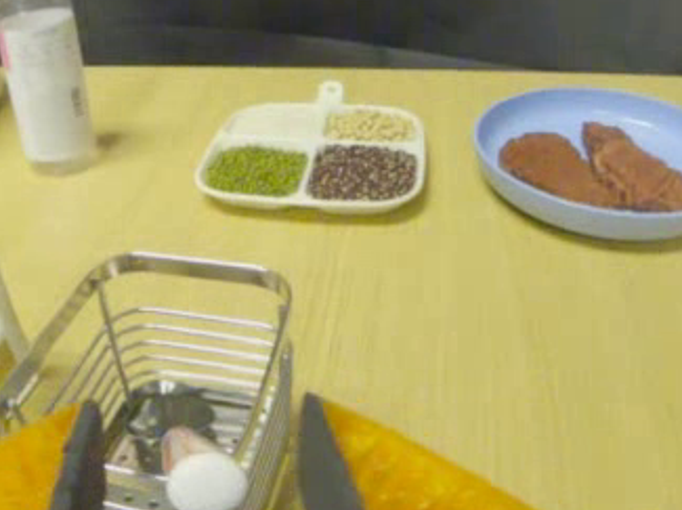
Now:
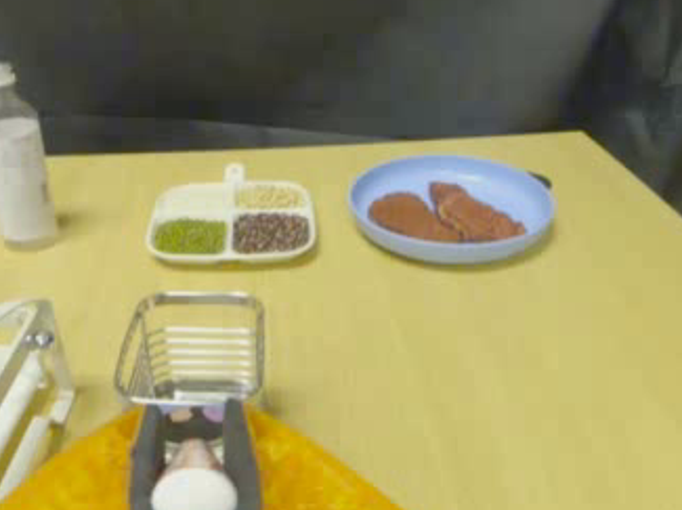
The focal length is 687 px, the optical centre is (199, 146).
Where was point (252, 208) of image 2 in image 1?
[345, 139]
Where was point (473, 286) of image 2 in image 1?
[632, 269]
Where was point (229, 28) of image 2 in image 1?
out of view
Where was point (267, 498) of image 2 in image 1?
on the gripper
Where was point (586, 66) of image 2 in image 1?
out of view
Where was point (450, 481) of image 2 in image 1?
out of view
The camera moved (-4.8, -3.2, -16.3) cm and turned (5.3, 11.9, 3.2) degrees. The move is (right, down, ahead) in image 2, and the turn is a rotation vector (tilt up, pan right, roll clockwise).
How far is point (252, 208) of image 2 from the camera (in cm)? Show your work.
In image 1: (345, 139)
Lens distortion: too large to triangulate
Depth ≈ 67.2 cm
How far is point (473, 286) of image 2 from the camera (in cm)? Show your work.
In image 1: (632, 269)
Lens distortion: too large to triangulate
Depth ≈ 51.9 cm
